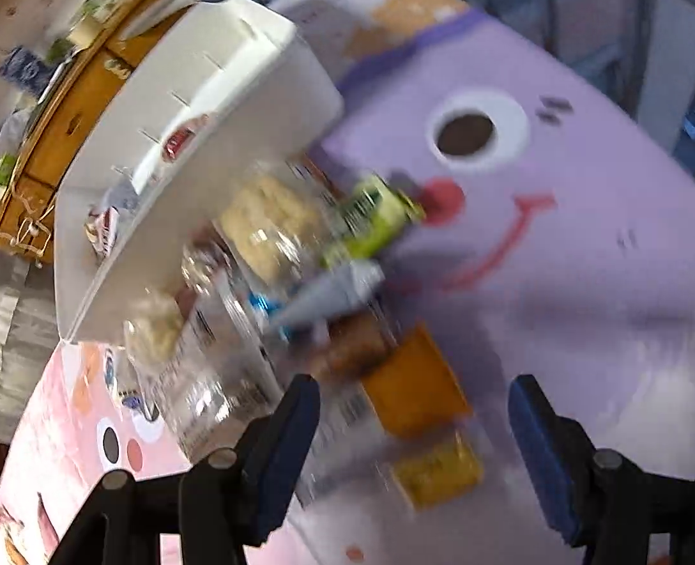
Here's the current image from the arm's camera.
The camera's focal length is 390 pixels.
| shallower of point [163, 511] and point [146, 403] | Point [163, 511]. |
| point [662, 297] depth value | 152 mm. |
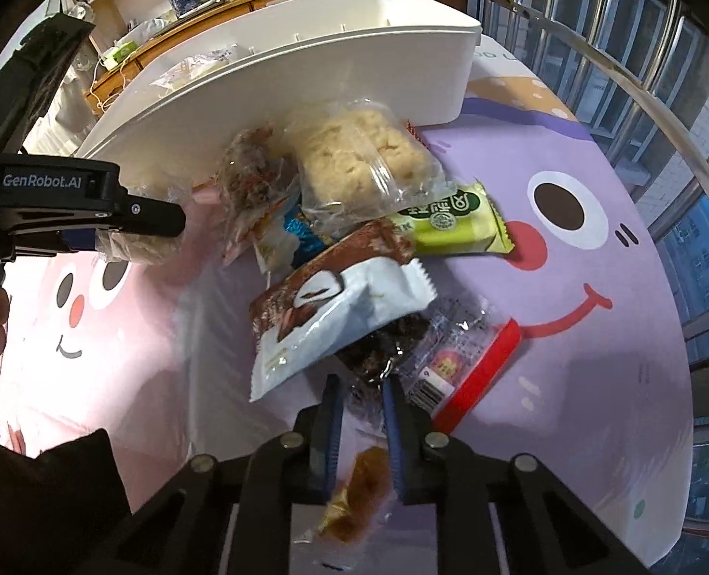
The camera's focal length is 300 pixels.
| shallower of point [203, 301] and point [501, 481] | Point [501, 481]. |
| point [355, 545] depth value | 100 mm. |
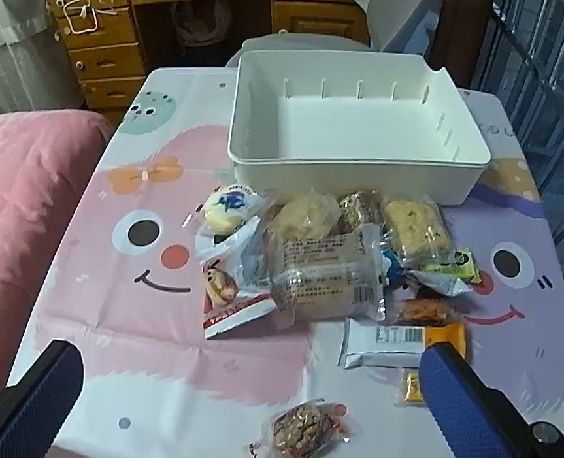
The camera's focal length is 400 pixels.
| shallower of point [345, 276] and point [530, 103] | Point [345, 276]. |
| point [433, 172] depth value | 440 mm. |
